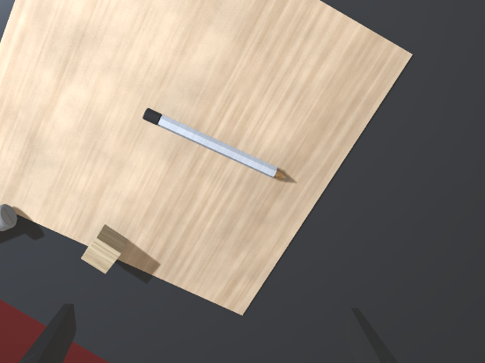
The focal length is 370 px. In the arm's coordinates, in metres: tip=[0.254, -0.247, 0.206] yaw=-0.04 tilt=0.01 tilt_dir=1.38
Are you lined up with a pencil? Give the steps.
Pencil: pixel (212, 144)
Spot straight below the gripper: (212, 138)
Error right in the picture ≈ -0.001 m
Error up in the picture ≈ -0.004 m
Picture right, in the arm's axes = (cos(yaw), sin(yaw)) = (cos(-0.04), sin(-0.04)) = (0.999, -0.040)
Picture up, in the arm's axes = (-sin(yaw), cos(yaw)) = (0.040, 0.999)
Move = error right × picture right + error up × picture up = -0.001 × (0.999, -0.040) + (-0.004) × (0.040, 0.999) = (-0.001, -0.004) m
New position = tip + move = (0.254, -0.247) + (-0.001, -0.004) = (0.253, -0.251) m
Length of the move = √((-0.001)² + (-0.004)²) = 0.004 m
Lined up (within 0.02 m)? 0.004 < 0.02, so yes
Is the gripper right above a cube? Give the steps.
Cube: pixel (105, 249)
Spot straight below the gripper: (212, 138)
Error right in the picture ≈ -0.094 m
Error up in the picture ≈ -0.098 m
Picture right, in the arm's axes = (cos(yaw), sin(yaw)) = (cos(-0.04), sin(-0.04)) = (0.999, -0.040)
Picture up, in the arm's axes = (-sin(yaw), cos(yaw)) = (0.040, 0.999)
Move = error right × picture right + error up × picture up = -0.094 × (0.999, -0.040) + (-0.098) × (0.040, 0.999) = (-0.098, -0.094) m
New position = tip + move = (0.254, -0.247) + (-0.098, -0.094) = (0.156, -0.341) m
Length of the move = √((-0.098)² + (-0.094)²) = 0.136 m
Lined up (within 0.02 m)? 0.136 ≥ 0.02, so no
